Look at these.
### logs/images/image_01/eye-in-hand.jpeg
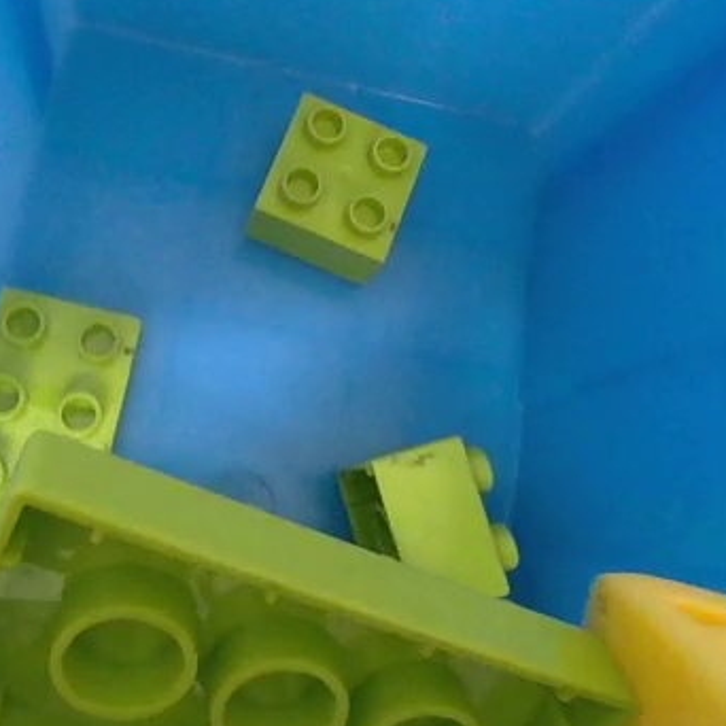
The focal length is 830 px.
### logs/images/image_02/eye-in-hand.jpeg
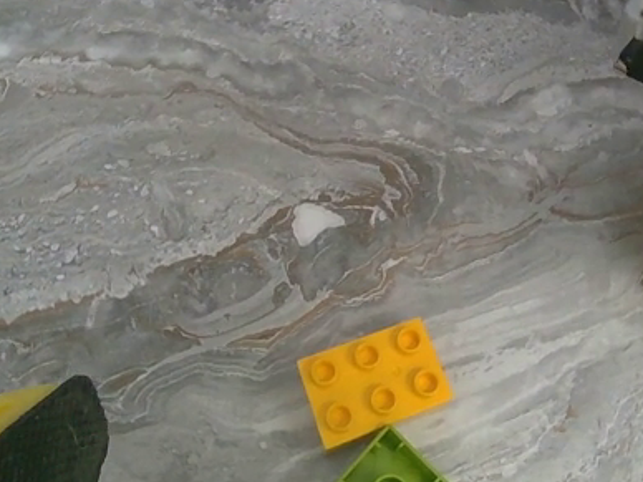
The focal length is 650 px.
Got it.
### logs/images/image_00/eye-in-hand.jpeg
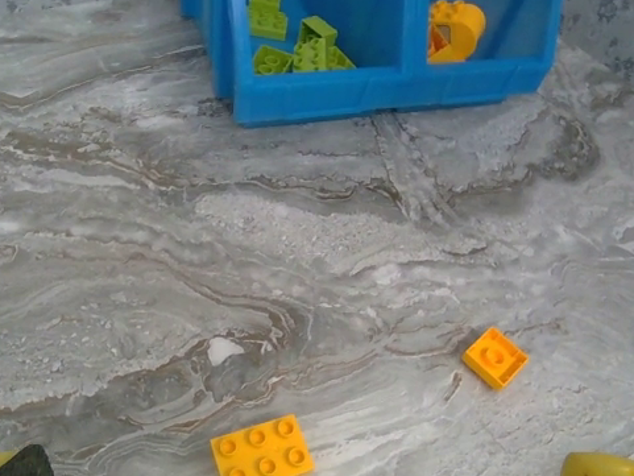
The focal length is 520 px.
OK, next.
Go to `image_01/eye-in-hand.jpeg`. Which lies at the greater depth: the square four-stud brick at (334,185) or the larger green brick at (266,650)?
the square four-stud brick
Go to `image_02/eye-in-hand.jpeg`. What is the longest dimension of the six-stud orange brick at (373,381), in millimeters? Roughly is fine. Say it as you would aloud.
forty-eight millimetres
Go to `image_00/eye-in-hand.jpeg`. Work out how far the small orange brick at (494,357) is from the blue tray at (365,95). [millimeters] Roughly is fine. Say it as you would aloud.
two hundred thirty-eight millimetres
